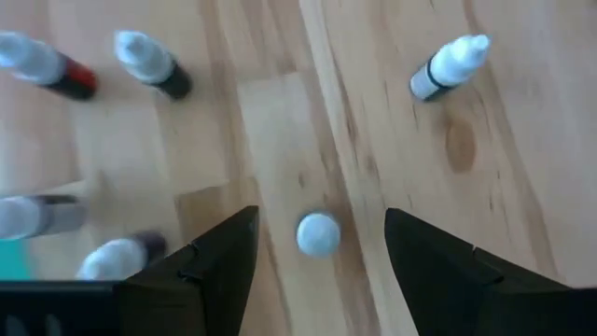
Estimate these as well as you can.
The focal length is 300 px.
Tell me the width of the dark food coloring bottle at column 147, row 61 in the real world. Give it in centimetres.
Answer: 1.7 centimetres.
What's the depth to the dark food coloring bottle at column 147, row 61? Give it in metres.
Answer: 0.121 metres.
